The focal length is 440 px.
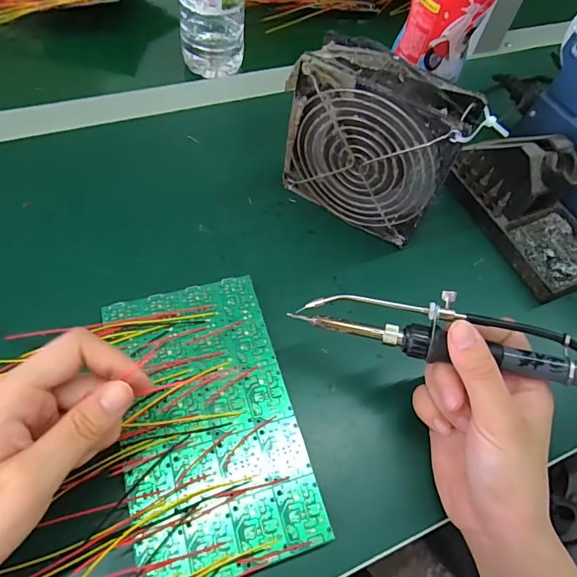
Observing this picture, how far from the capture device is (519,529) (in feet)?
0.718

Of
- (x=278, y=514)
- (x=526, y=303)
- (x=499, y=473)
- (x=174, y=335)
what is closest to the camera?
(x=499, y=473)

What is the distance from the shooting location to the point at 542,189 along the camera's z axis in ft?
1.129

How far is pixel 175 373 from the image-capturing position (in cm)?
27.5

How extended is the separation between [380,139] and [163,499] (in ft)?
0.852

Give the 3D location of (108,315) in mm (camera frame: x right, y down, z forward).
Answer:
(-120, 18, 291)

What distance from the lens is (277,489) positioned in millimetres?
249

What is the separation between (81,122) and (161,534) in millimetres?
347

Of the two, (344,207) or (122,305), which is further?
(344,207)

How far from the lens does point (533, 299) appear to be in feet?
1.155

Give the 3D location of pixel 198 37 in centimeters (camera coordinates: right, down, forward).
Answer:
(-9.2, -25.6, 44.7)

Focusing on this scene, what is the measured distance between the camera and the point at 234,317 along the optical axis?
0.300m

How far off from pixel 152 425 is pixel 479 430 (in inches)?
7.18

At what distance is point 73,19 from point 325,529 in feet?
1.962

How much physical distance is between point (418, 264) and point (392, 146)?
105 millimetres

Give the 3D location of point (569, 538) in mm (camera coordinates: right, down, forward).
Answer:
(596, 531, 928)

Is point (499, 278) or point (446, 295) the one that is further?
point (499, 278)

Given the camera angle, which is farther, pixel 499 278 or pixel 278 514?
pixel 499 278

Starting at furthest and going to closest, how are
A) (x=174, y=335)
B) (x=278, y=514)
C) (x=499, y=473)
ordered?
(x=174, y=335) → (x=278, y=514) → (x=499, y=473)

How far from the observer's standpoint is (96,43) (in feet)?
1.721

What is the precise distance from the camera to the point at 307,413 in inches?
11.36

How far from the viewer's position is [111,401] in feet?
0.657

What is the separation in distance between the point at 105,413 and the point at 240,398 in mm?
93
